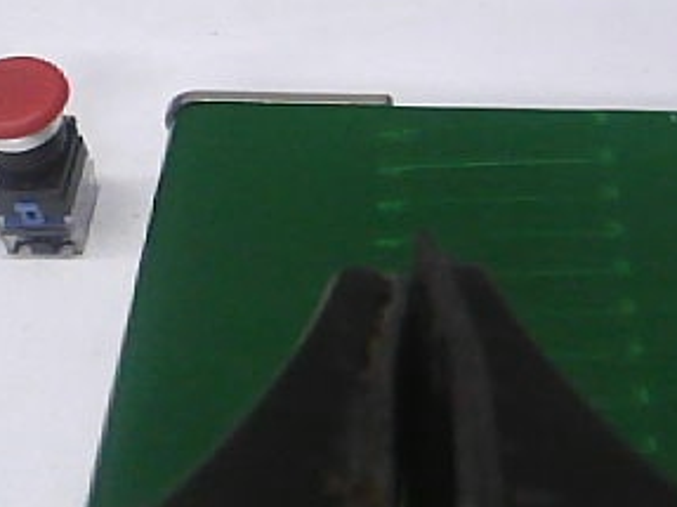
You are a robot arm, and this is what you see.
What's the range from the camera to the spot at x=67, y=48?
1: 35.1 cm
2: 52.7 cm
3: 23.4 cm
4: 79.0 cm
Answer: 2
Distance of the spot at x=239, y=154 relative to the spot at x=62, y=166?
1: 7.8 cm
2: 13.7 cm
Answer: 1
Which sits in front relative to the camera, the spot at x=239, y=154 or the spot at x=385, y=343?
1: the spot at x=385, y=343
2: the spot at x=239, y=154
Answer: 1
